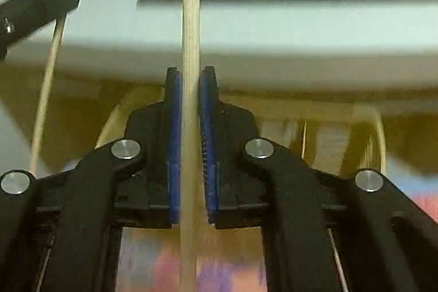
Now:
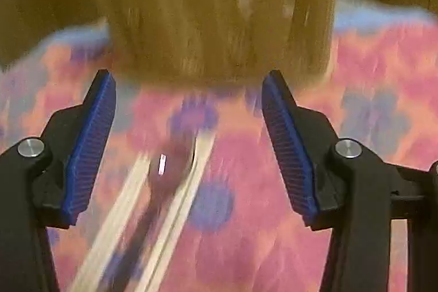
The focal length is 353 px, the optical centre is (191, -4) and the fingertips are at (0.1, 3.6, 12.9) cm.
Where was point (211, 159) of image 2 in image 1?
out of view
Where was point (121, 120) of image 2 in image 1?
[144, 279]
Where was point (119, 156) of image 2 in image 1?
out of view
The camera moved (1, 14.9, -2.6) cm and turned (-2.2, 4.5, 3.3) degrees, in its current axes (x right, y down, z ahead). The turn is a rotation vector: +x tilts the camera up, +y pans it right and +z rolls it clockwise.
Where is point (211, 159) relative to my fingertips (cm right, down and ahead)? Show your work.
Same point in image 1: out of view, so can't triangulate
Depth ~ 23.5 cm
Right of the camera ~ 1.4 cm
Down from the camera ~ 11.8 cm
Offset = (right, down, depth) - fingertips = (1.4, 11.8, 23.5) - (0.1, 3.6, 12.9) = (1.3, 8.2, 10.6) cm
Would closing now pinch that exact spot? no
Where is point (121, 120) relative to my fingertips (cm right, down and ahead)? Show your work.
Same point in image 1: (144, 279)
Lens distortion: too large to triangulate
Depth ~ 28.1 cm
Right of the camera ~ -5.9 cm
Down from the camera ~ 10.5 cm
Offset = (right, down, depth) - fingertips = (-5.9, 10.5, 28.1) - (0.1, 3.6, 12.9) = (-6.0, 6.9, 15.2) cm
Would closing now pinch that exact spot? no
